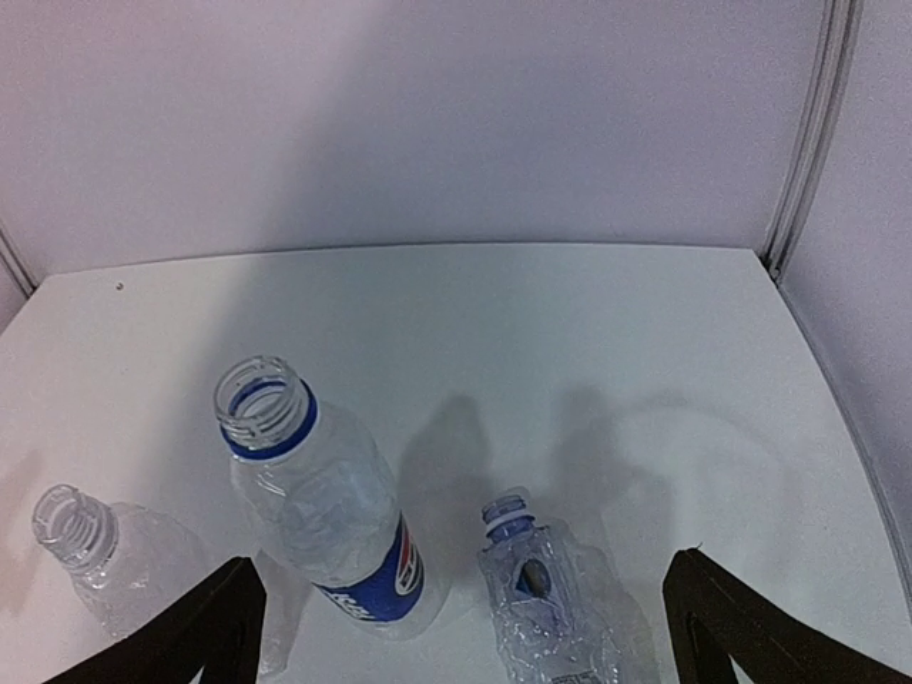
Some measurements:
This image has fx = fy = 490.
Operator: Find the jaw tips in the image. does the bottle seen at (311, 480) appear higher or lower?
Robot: Higher
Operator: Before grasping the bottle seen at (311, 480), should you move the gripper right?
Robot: No
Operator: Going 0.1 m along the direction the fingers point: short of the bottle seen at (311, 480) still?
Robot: No
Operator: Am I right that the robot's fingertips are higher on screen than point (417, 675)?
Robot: Yes
